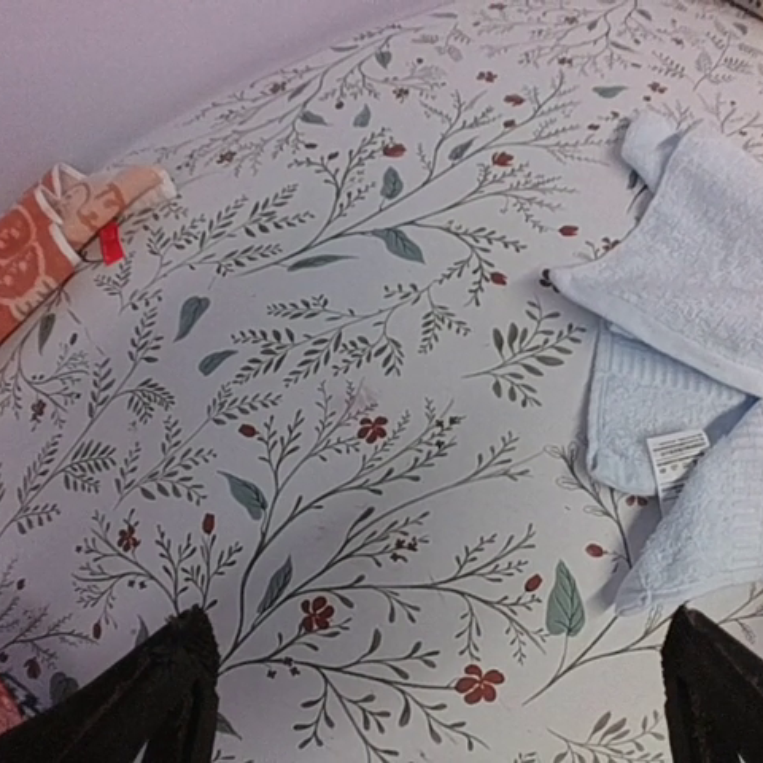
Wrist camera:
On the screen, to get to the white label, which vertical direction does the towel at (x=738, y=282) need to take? Down
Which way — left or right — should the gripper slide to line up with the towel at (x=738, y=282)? Right
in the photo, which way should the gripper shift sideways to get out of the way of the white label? Left
